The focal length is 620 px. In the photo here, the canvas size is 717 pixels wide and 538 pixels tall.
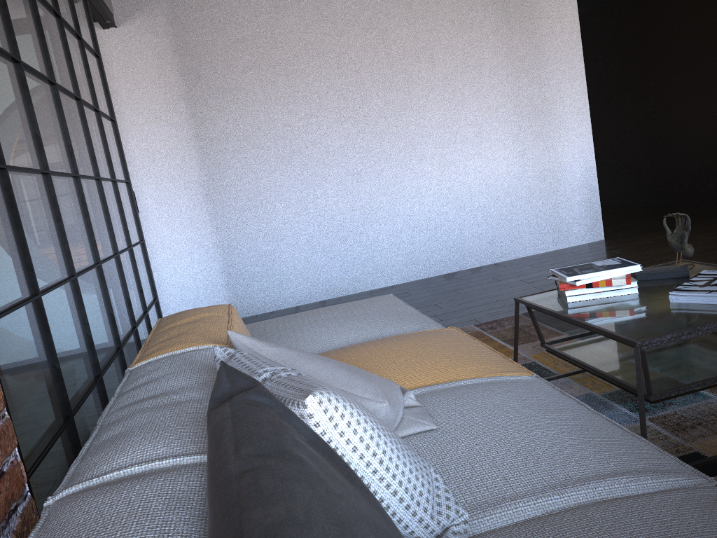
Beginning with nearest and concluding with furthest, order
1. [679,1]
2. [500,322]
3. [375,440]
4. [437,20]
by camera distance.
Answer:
[375,440] → [500,322] → [437,20] → [679,1]

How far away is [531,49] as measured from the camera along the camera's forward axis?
5311 millimetres

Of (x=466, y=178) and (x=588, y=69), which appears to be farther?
(x=588, y=69)

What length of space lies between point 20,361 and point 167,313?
345 centimetres

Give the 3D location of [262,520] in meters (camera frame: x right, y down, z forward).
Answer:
(-0.09, 0.23, 0.58)

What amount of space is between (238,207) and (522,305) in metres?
2.39

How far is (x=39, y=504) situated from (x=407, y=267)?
4.04m

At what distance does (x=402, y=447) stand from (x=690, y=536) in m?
0.43

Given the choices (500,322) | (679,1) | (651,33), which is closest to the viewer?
(500,322)

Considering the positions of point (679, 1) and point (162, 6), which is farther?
point (679, 1)

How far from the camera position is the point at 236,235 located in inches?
197

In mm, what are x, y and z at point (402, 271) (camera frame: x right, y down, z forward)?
(381, -14, 5326)

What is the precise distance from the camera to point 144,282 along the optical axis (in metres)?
3.69

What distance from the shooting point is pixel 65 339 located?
199 centimetres

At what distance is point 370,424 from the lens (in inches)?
35.7

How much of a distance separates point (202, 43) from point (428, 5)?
1856 mm

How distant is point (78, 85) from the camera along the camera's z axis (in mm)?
2929

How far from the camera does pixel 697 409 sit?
2.11 meters

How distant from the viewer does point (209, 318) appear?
1.94 m

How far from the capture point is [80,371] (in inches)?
81.8

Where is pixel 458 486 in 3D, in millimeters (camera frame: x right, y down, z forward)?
(181, 385, 1121)

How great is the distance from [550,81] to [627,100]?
2460mm

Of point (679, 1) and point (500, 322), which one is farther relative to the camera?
point (679, 1)
